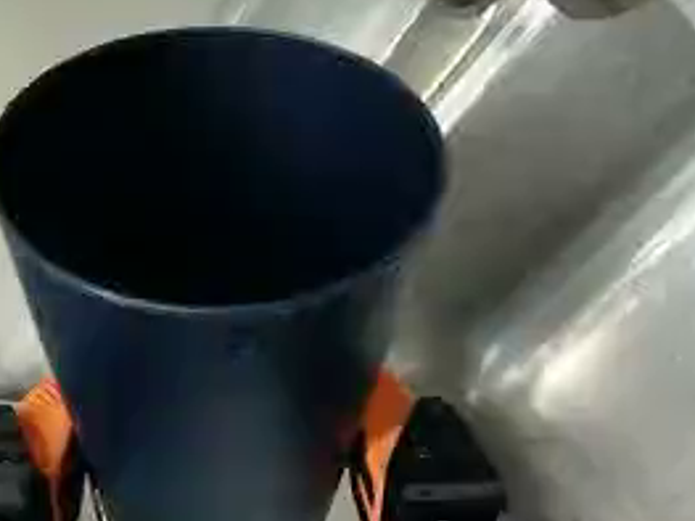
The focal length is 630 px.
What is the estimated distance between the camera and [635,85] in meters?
0.456

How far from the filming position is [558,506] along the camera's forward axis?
1.651 feet

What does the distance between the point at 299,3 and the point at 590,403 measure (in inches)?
14.41

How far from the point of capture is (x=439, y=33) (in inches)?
16.79

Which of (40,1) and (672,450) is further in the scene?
(672,450)

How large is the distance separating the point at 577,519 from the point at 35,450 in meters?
0.454

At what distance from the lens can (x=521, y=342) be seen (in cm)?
54.9

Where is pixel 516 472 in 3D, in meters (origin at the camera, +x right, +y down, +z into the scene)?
(0.124, 0.161, 0.516)

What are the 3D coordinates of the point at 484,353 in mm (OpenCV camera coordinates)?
(108, 76, 550)

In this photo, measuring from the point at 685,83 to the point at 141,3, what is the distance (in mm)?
370

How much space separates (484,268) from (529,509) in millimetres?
178

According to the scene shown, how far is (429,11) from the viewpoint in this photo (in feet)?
1.431

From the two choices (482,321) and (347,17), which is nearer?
(347,17)

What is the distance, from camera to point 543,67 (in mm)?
416

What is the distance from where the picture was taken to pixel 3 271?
0.498 metres

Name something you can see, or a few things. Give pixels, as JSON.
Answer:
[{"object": "cup", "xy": [202, 353]}]

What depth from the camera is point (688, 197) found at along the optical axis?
516 mm
